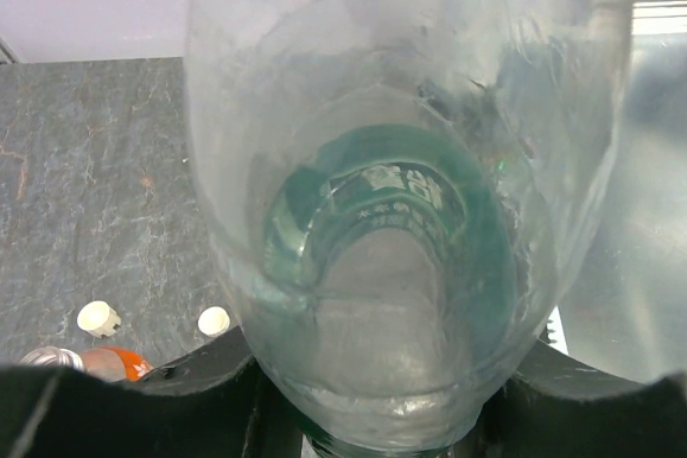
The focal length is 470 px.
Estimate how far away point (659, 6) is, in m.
0.788
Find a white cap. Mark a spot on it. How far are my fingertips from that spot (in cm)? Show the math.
Where the fingertips would meet: at (379, 285), depth ≈ 14.9 cm
White cap: at (99, 319), depth ≈ 47.7 cm
Forward = object depth - fingertip depth = 47.7 - 14.9 = 32.8 cm
Right of the fingertips ≈ -29.4 cm
Down from the fingertips ≈ 7.7 cm
Distance = sqrt(forward^2 + right^2 + down^2) = sqrt(32.8^2 + (-29.4)^2 + 7.7^2) = 44.7 cm
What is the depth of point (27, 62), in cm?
80.7
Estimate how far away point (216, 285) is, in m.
0.521
